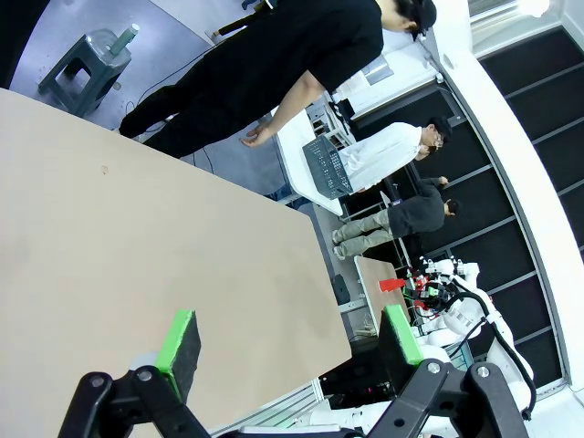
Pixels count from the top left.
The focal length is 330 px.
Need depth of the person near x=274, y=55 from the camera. Close to 101 centimeters.
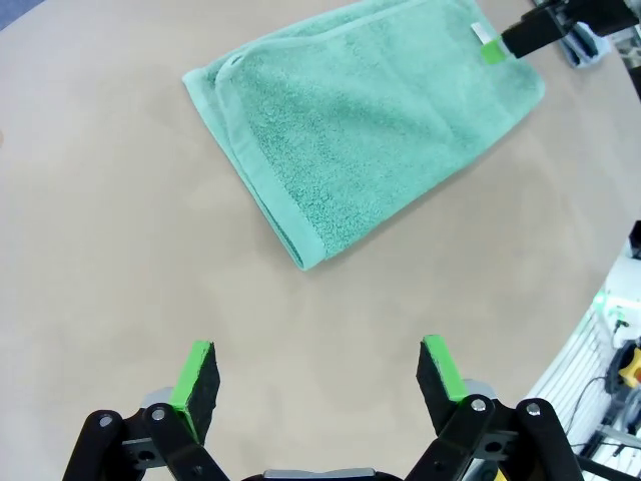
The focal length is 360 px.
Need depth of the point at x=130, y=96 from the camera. Close to 22 centimeters.
